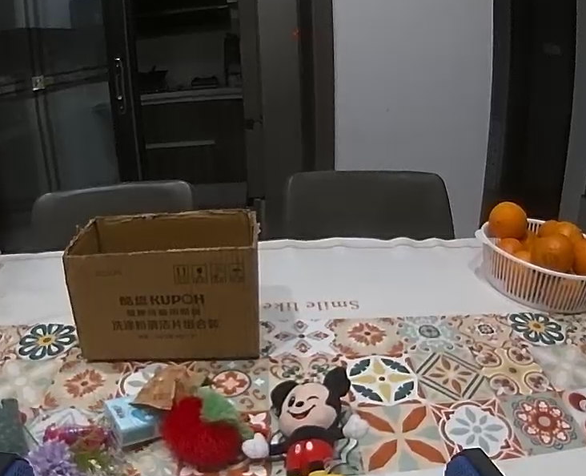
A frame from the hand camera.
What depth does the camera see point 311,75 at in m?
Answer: around 1.68 metres
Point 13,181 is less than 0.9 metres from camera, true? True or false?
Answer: false
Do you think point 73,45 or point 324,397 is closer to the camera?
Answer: point 324,397
